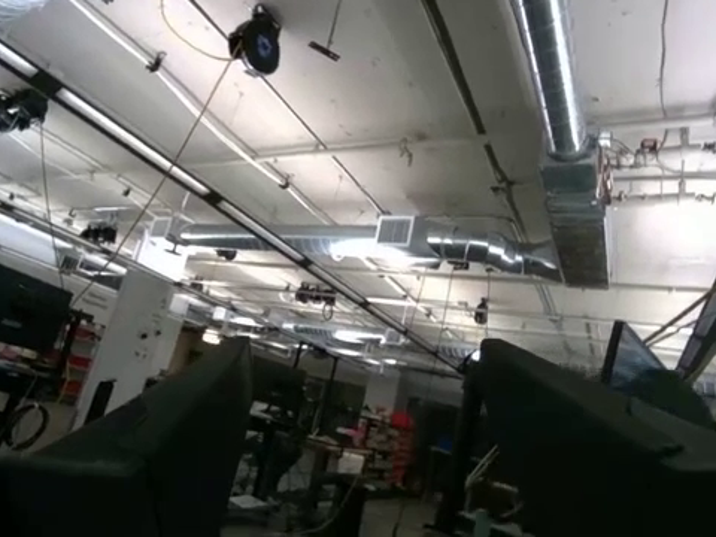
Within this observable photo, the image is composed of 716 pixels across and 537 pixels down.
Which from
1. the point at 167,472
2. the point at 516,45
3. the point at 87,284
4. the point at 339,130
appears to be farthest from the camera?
the point at 87,284

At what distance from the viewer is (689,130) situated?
2529 millimetres

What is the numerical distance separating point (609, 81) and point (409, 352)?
11.248 ft

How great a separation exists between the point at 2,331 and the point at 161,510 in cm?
335.4

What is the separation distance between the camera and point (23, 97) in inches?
132.85

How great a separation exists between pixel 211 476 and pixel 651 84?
9.143 ft

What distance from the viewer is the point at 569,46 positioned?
1834 millimetres

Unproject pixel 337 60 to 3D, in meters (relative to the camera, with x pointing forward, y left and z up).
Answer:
(2.610, 0.113, 1.122)

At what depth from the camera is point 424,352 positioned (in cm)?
519.1

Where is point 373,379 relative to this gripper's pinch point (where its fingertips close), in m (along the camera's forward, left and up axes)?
(4.949, -0.152, -1.141)

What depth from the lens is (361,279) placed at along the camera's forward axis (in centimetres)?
529.8

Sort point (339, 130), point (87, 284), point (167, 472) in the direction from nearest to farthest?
1. point (167, 472)
2. point (339, 130)
3. point (87, 284)

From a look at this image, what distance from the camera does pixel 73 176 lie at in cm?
432.9

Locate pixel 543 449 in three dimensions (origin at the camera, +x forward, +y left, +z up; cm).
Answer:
(8.4, -3.1, -3.1)

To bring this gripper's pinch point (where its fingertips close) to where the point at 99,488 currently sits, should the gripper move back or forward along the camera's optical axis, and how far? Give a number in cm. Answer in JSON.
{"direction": "back", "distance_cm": 6.3}

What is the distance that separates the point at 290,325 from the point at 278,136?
2.491m

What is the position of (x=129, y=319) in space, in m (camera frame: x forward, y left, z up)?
(4.236, 2.080, -0.468)

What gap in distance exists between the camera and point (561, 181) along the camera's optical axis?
2573mm

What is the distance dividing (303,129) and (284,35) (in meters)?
0.753

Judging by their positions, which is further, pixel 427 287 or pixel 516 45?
pixel 427 287

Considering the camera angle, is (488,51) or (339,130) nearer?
(488,51)

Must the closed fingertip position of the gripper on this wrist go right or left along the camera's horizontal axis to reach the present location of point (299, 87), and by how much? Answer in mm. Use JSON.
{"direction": "left", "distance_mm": 358}

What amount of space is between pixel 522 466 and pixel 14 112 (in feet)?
14.363

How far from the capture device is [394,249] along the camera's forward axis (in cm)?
379.4

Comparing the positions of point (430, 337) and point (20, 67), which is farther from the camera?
point (430, 337)

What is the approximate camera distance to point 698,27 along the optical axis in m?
2.044

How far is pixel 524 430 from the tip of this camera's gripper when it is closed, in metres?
0.036
